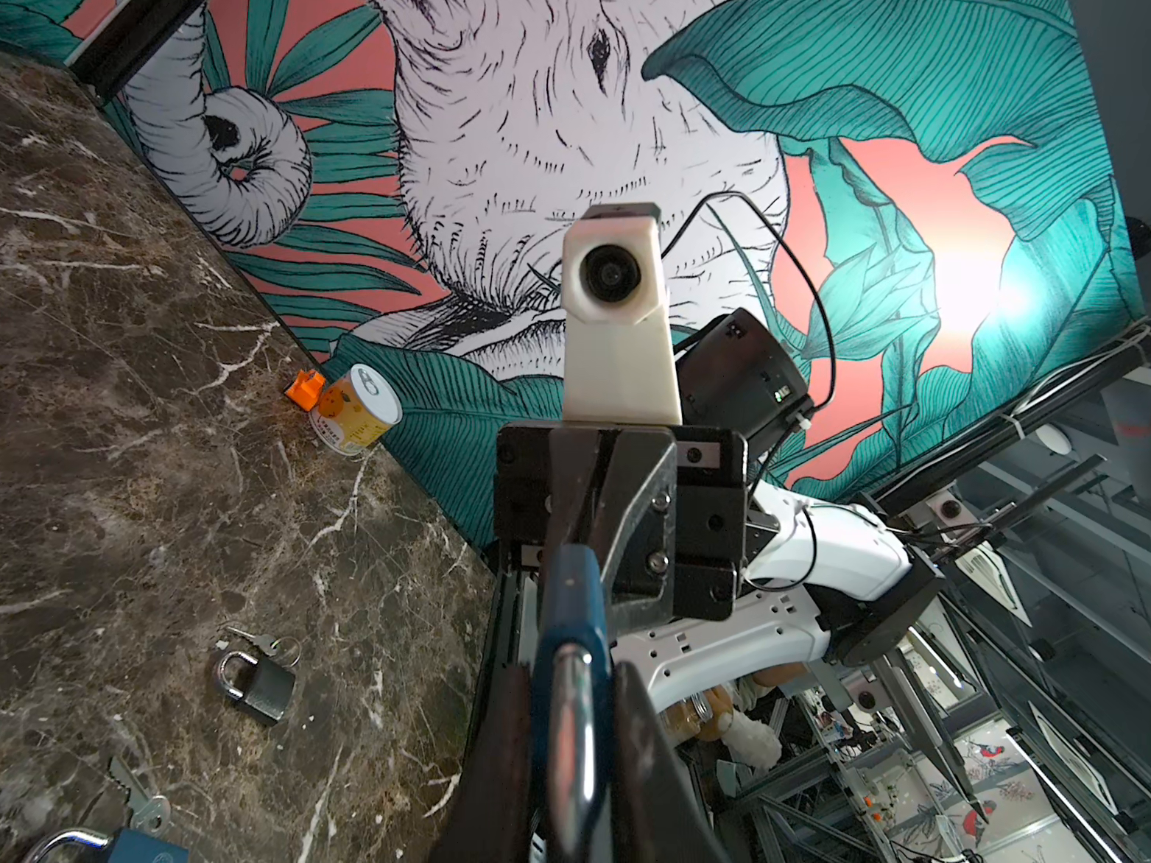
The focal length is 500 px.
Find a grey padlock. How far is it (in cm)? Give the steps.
Position in the image: (262, 699)
Opposite edges: (218, 662), (288, 704)
Size in the image = sqrt((288 - 218)^2 + (704 - 662)^2) = 82 px
Real size ≈ 5.1 cm
Depth = focal length * real size / size in the image = 500 * 5.1 / 82 = 31.1 cm
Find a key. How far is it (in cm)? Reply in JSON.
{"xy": [149, 809], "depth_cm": 25.2}
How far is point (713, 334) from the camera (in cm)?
27.1
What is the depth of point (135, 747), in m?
0.260
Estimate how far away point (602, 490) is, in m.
0.155
